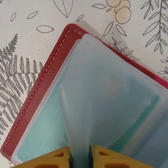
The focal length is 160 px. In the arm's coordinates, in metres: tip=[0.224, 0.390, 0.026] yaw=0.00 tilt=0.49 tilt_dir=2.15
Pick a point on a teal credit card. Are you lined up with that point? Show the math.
Teal credit card: at (42, 134)
Going straight down, the gripper lands at: (81, 154)
Gap right in the image ~ -0.031 m
Gap up in the image ~ 0.006 m
Image right, in the arm's axes = (cos(yaw), sin(yaw)) = (cos(0.00), sin(0.00)) = (1.000, 0.000)
Image up, in the arm's axes = (-sin(yaw), cos(yaw)) = (0.000, 1.000)
Move = gap right * image right + gap up * image up = -0.031 * (1.000, 0.000) + 0.006 * (0.000, 1.000) = (-0.031, 0.006) m
Target = tip + move = (0.224, 0.390) + (-0.031, 0.006) = (0.193, 0.396) m
Distance to move = sqrt((-0.031)**2 + 0.006**2) = 0.032 m
Lined up (within 0.02 m)? 0.032 >= 0.02, so no
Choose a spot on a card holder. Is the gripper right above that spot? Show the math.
Card holder: at (38, 92)
Going straight down, the gripper lands at: (81, 154)
Gap right in the image ~ -0.034 m
Gap up in the image ~ 0.036 m
Image right, in the arm's axes = (cos(yaw), sin(yaw)) = (cos(0.00), sin(0.00)) = (1.000, 0.000)
Image up, in the arm's axes = (-sin(yaw), cos(yaw)) = (0.000, 1.000)
Move = gap right * image right + gap up * image up = -0.034 * (1.000, 0.000) + 0.036 * (0.000, 1.000) = (-0.034, 0.036) m
Target = tip + move = (0.224, 0.390) + (-0.034, 0.036) = (0.190, 0.426) m
Distance to move = sqrt((-0.034)**2 + 0.036**2) = 0.050 m
Lined up (within 0.02 m)? 0.050 >= 0.02, so no
